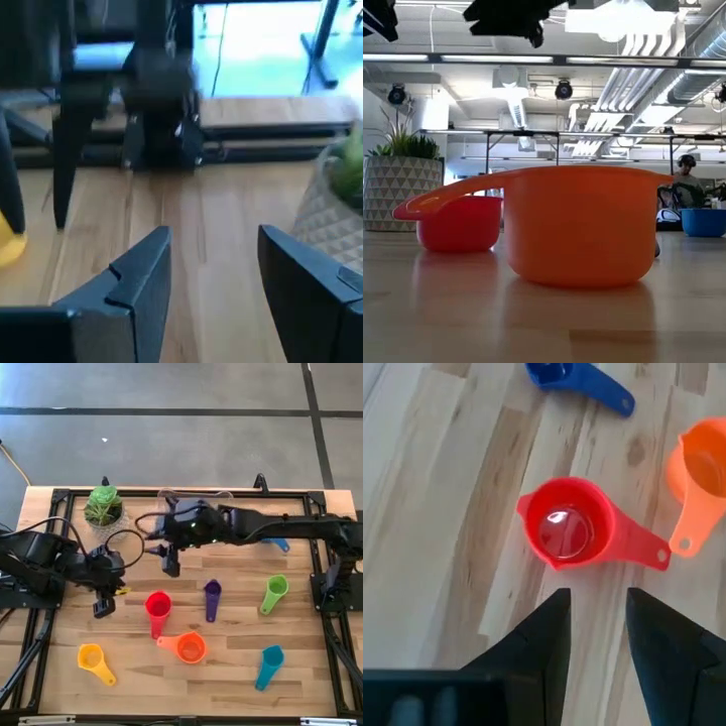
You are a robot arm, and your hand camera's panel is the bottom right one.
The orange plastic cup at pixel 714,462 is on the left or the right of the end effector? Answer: Right.
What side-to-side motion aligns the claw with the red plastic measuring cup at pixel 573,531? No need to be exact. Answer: Left 1 cm.
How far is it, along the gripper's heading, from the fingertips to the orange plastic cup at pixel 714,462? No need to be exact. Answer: About 27 cm.
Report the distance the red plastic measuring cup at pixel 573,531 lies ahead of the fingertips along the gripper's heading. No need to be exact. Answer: About 19 cm.
